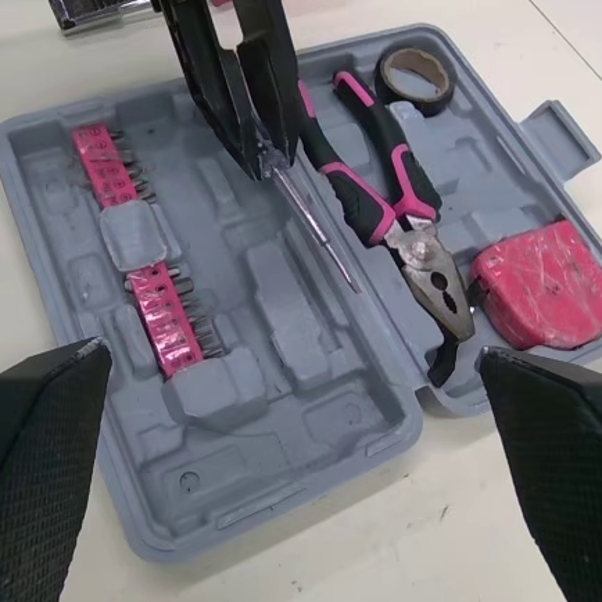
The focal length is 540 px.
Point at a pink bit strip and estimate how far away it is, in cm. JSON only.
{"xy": [167, 318], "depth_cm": 21.6}
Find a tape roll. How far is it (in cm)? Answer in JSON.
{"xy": [414, 75], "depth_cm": 29.4}
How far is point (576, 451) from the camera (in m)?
0.073
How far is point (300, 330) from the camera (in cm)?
22.3
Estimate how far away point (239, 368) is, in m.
0.213
